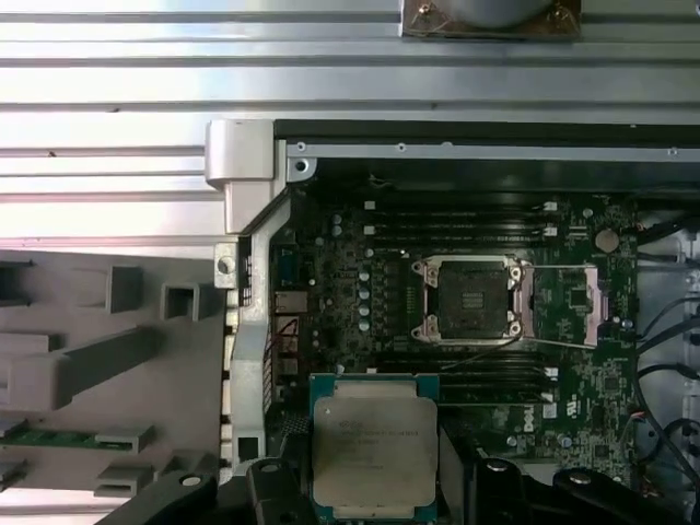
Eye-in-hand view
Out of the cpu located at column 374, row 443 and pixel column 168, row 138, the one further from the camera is pixel column 168, row 138.
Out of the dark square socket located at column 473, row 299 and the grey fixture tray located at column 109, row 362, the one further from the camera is the dark square socket.
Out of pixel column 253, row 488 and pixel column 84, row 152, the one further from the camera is pixel column 84, row 152.
